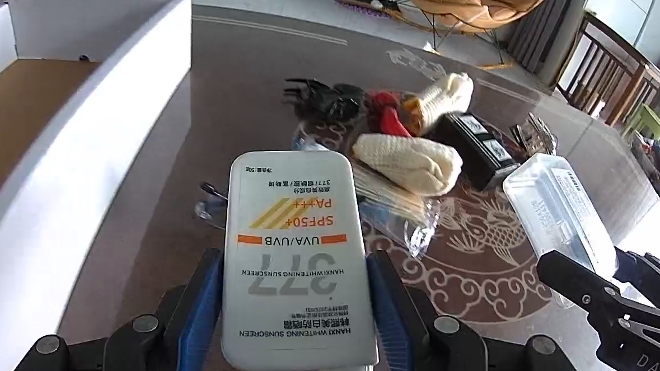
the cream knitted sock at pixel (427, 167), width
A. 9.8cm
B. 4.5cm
B
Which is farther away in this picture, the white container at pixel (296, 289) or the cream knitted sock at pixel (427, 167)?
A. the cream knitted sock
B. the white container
A
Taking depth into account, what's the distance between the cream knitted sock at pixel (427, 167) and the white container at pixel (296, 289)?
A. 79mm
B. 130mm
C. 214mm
C
